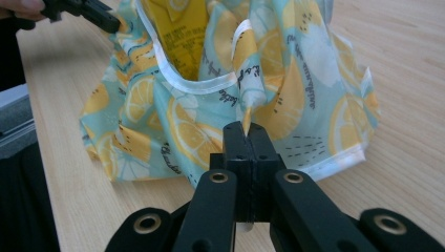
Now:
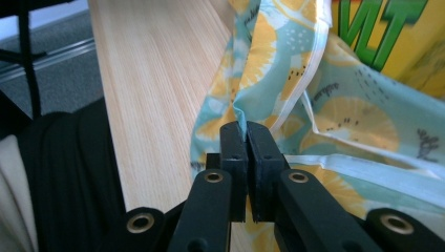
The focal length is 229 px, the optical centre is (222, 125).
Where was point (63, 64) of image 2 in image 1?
[20, 140]
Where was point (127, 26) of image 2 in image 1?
[52, 75]
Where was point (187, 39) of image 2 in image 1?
[94, 74]
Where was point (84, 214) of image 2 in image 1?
[24, 218]
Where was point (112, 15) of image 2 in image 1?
[41, 70]
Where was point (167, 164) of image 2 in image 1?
[75, 146]
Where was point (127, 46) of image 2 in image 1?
[51, 87]
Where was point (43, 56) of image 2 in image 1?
[1, 136]
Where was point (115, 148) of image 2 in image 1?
[40, 147]
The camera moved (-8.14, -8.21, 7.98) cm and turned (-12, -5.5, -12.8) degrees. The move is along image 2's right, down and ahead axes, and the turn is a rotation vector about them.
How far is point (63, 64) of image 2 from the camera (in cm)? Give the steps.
Match in image 1: (20, 140)
Lens distortion: small
Without the rotation = (20, 140) rotated by (12, 5.5, 12.8) degrees = (58, 52)
Parallax in y = 52 - 64 = -12 px
Pixels from centre = 52 - 125 = -73 px
Depth = (focal length · move down - pixels from centre · move ahead) / parallax = (229 · (-8.21) - (-73) · 7.98) / (-12) = (-1880.09 - (-582.54)) / (-12) = -1297.55 / (-12) = 108.1 cm
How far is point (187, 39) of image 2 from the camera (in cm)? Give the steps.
Match in image 1: (94, 74)
Lens distortion: small
Without the rotation = (94, 74) rotated by (12, 5.5, 12.8) degrees = (132, -2)
Parallax in x = 132 - 187 = -55 px
Pixels from centre = 132 - 222 = -90 px
Depth = (focal length · move right - pixels from centre · move ahead) / parallax = (229 · (-8.14) - (-90) · 7.98) / (-55) = (-1864.06 - (-718.2)) / (-55) = -1145.86 / (-55) = 20.8 cm
